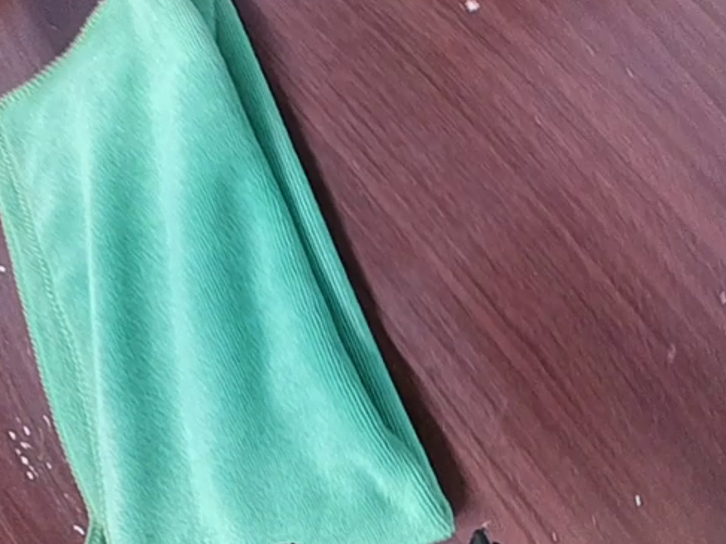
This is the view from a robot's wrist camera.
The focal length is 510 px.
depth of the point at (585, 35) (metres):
0.185
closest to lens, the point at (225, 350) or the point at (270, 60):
point at (225, 350)
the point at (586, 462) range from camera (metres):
0.167
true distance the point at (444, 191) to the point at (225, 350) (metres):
0.100
